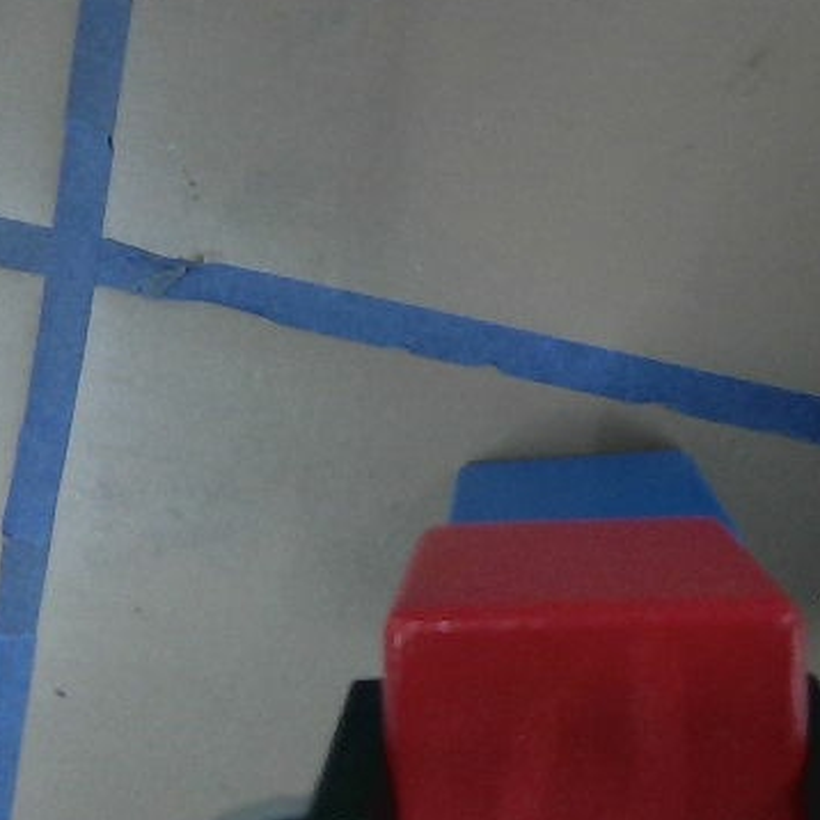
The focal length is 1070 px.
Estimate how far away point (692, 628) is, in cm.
12.5
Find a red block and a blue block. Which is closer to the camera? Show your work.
Red block: pixel (594, 699), depth ~ 12.5 cm
Blue block: pixel (589, 486), depth ~ 19.9 cm
Depths: 12.5 < 19.9
Closer to the camera: red block
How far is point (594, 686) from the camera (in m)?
0.125
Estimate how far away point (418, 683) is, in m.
0.126
